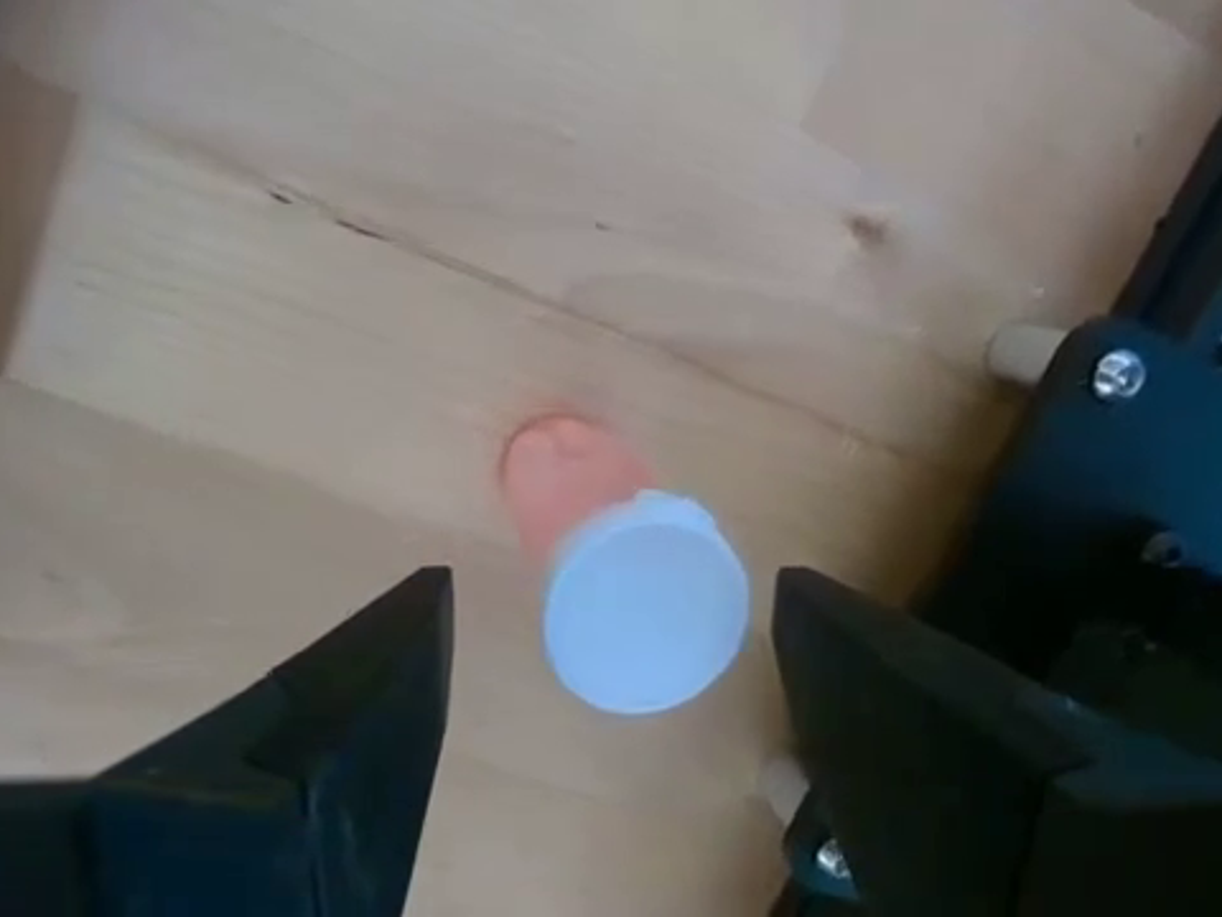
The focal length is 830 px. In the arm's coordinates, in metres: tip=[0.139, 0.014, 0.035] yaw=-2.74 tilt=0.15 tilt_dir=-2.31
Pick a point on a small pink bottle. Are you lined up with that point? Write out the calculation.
Small pink bottle: at (627, 592)
Going straight down, the gripper lands at: (634, 594)
Error right in the image: about -0.003 m
Error up in the image: about 0.004 m
Image right, in the arm's axes = (cos(yaw), sin(yaw)) = (cos(-2.74), sin(-2.74)) = (-0.920, -0.391)
Image up, in the arm's axes = (-sin(yaw), cos(yaw)) = (0.391, -0.920)
Move = error right * image right + error up * image up = -0.003 * (-0.920, -0.391) + 0.004 * (0.391, -0.920) = (0.004, -0.003) m
New position = tip + move = (0.139, 0.014) + (0.004, -0.003) = (0.143, 0.011) m
Distance to move = sqrt(0.004^2 + (-0.003)^2) = 0.005 m
Lined up (within 0.02 m)? 0.005 < 0.02, so yes
